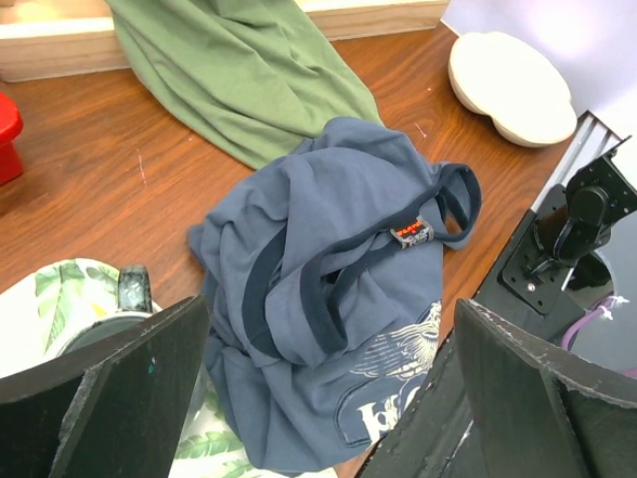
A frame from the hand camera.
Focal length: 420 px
> Distance of the navy cloth at 304,331 from the lens?
1: 25.2 inches
2: 11.5 inches
3: 5.3 inches
2: 11.5 inches
> Distance the end effector must still advance to draw level with the leaf-print tray at 66,296?
1: 4.3 inches
2: 2.9 inches
1: 4.3 inches
